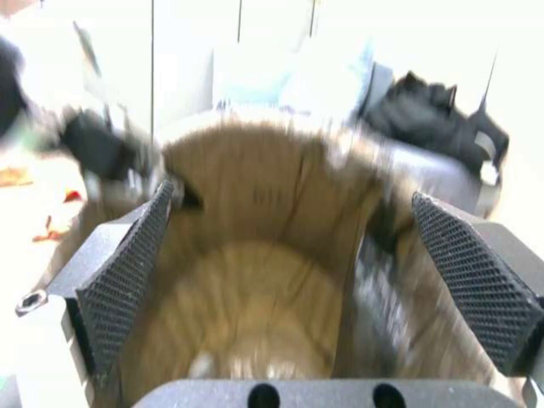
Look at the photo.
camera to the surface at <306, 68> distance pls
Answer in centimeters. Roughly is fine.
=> Around 154 centimeters.
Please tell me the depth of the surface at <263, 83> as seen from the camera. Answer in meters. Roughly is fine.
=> It's about 1.78 meters away.
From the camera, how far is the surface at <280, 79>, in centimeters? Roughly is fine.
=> Close to 181 centimeters.
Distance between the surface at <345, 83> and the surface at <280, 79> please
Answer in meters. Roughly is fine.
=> ~0.62 meters
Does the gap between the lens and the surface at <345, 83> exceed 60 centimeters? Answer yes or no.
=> yes
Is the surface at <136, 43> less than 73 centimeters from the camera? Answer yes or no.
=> no
